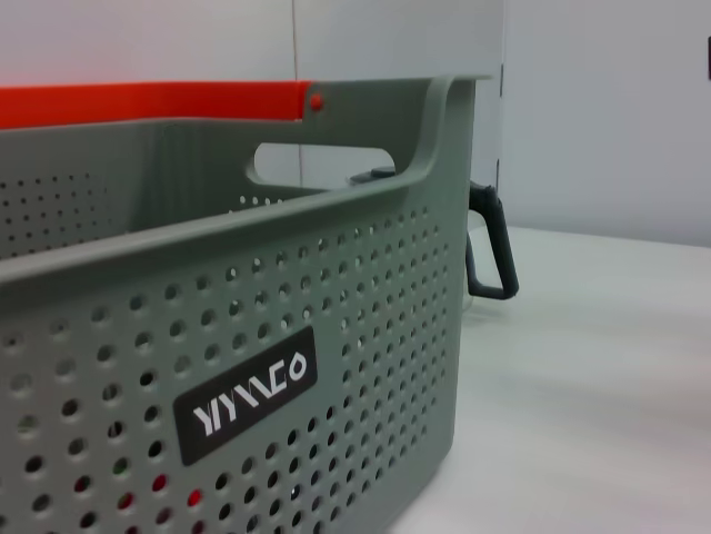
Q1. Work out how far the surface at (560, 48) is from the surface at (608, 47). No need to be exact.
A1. 0.06 m

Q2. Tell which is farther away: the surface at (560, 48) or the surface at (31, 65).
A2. the surface at (560, 48)

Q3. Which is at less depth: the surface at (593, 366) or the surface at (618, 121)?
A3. the surface at (593, 366)

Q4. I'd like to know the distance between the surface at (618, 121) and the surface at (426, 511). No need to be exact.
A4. 0.66 m

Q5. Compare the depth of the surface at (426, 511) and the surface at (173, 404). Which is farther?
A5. the surface at (426, 511)

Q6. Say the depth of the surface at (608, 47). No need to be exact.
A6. 0.81 m

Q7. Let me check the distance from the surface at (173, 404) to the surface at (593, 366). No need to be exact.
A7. 0.36 m

